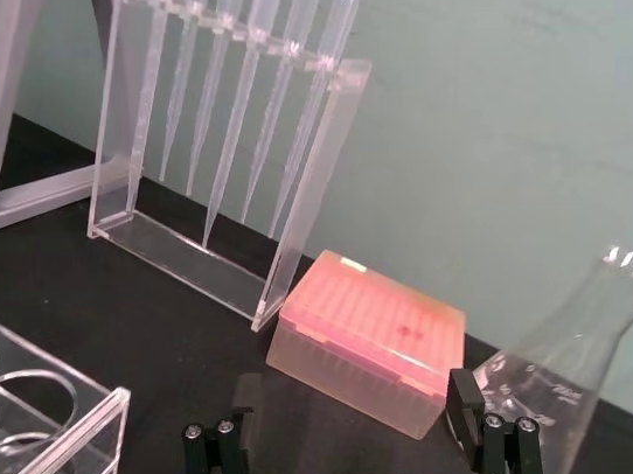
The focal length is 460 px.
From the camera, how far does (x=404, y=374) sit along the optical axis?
0.27 m

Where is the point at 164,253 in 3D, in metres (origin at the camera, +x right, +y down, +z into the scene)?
(-0.118, 0.013, 0.356)

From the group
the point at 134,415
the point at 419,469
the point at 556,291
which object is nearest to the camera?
the point at 134,415

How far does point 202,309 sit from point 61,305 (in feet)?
0.29

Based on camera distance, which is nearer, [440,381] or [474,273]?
[440,381]

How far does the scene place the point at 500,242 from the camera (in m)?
0.67

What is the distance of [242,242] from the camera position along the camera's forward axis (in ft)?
1.38

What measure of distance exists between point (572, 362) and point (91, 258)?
0.32m

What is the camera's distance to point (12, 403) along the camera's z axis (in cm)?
17.8

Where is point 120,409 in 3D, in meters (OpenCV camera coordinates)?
(-0.066, 0.058, 0.155)

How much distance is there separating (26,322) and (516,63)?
1.945ft

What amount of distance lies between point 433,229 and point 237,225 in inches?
14.42

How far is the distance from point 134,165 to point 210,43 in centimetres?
44.1

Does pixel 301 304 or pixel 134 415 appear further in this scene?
pixel 301 304

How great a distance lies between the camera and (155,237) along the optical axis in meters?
0.37

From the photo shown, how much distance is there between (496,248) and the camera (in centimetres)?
67.8

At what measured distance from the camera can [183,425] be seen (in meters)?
0.25

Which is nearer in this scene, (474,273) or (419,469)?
(419,469)

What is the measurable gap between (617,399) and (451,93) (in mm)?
544

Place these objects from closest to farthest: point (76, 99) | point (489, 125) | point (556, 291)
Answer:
point (489, 125) < point (556, 291) < point (76, 99)

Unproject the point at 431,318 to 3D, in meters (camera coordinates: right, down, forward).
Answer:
(0.077, 0.054, 0.307)

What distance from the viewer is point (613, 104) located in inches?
22.11

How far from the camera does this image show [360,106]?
0.67m
